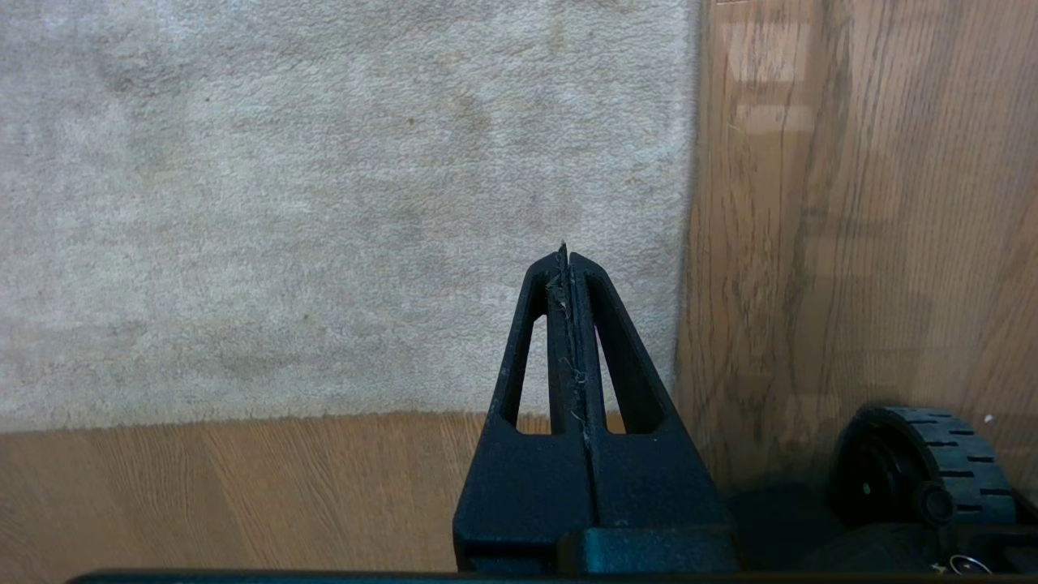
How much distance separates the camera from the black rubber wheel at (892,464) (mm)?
453
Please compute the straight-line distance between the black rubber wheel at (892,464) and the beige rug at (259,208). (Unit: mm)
591
